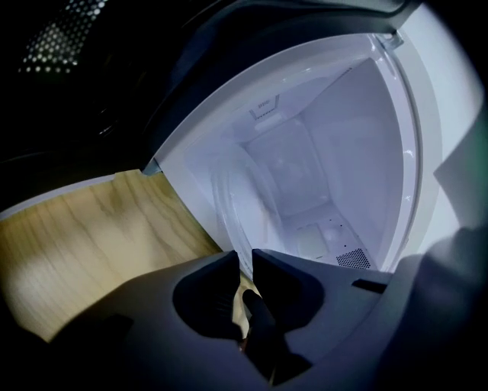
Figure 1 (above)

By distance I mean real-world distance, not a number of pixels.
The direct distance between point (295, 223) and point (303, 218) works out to 0.029 m.
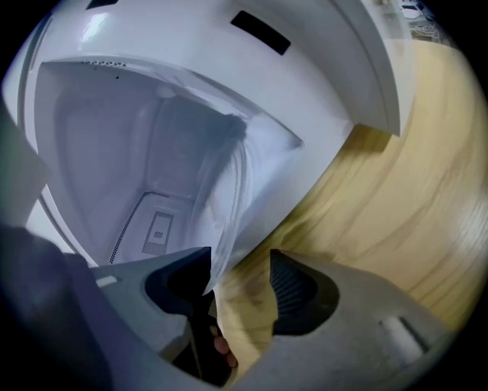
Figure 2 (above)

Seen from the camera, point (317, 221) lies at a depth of 0.089 m.
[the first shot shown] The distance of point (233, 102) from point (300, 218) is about 0.361 m.
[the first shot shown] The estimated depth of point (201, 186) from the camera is 0.106 m.
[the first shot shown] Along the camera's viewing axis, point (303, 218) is 0.337 m out.
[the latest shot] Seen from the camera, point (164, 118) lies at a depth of 0.213 m.
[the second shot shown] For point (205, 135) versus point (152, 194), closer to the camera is point (205, 135).
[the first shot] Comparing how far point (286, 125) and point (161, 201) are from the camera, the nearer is point (161, 201).
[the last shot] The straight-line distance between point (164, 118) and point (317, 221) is 0.342 m.
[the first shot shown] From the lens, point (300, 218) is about 0.345 m away.
